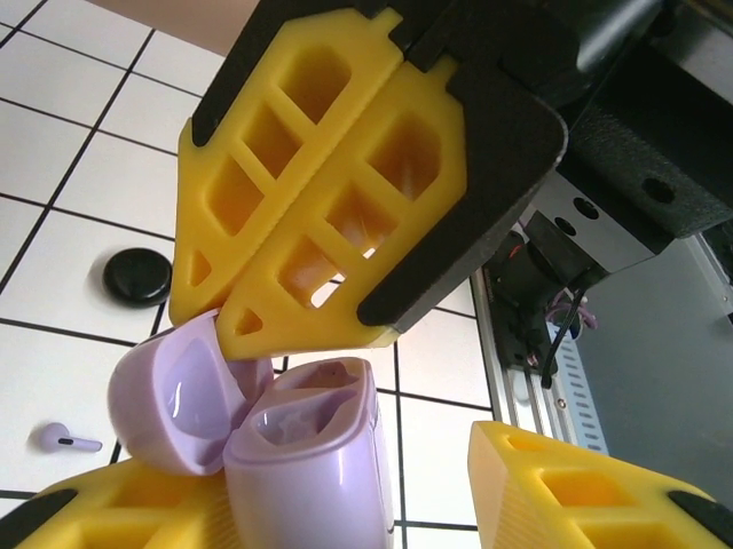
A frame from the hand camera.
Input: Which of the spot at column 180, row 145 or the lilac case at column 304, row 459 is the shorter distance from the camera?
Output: The lilac case at column 304, row 459.
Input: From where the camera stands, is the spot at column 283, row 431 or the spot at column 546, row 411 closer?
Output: The spot at column 283, row 431.
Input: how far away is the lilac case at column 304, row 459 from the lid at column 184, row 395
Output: 2.2 cm.
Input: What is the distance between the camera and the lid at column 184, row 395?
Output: 6.6 cm.
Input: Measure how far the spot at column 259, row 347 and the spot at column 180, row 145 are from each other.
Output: 3.9 cm.
